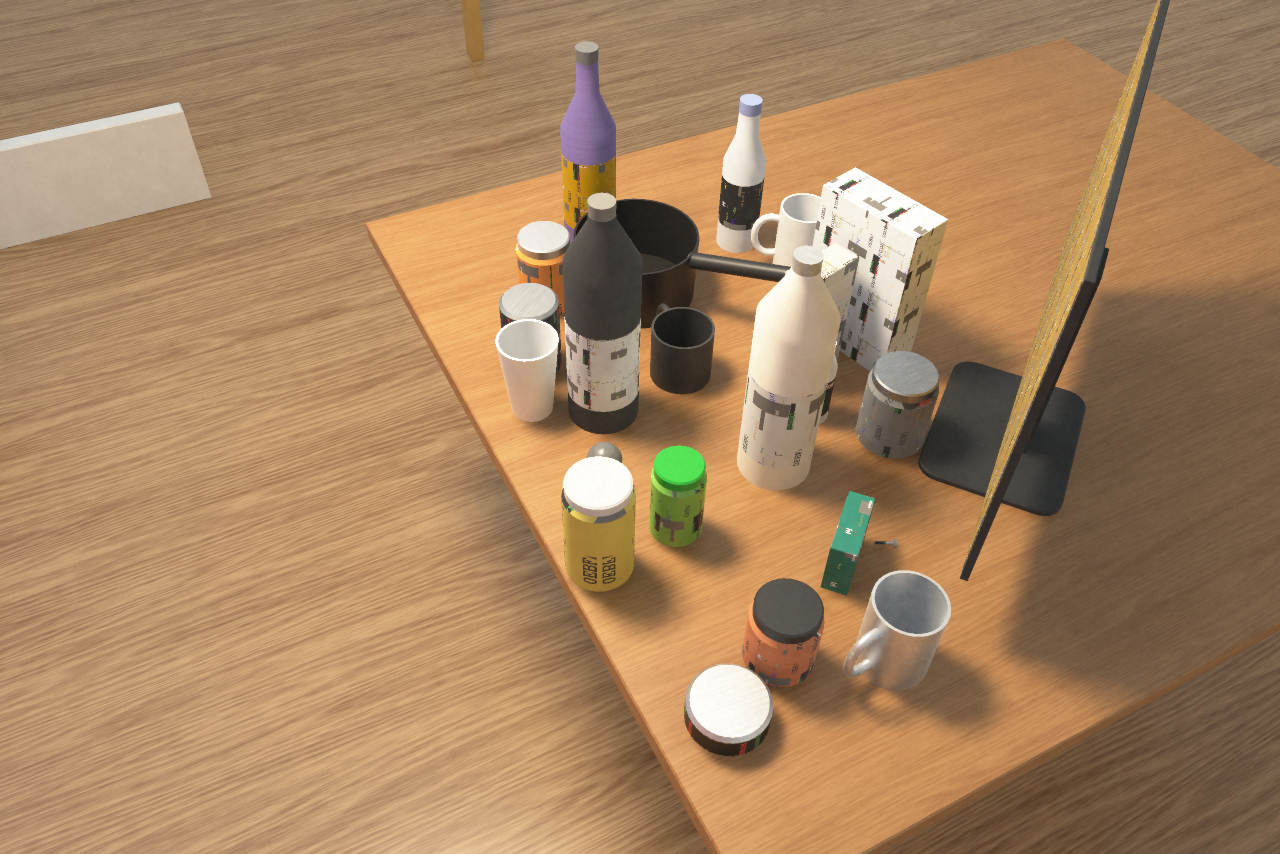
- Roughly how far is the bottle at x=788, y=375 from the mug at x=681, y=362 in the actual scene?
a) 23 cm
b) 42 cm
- a
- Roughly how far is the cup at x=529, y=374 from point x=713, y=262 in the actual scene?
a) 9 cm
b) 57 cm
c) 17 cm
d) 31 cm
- d
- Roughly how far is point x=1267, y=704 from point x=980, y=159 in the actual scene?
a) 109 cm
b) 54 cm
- a
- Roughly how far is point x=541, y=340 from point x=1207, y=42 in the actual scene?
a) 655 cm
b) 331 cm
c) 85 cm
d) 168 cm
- b
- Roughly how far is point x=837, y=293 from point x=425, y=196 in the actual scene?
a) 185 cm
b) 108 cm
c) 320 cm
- a
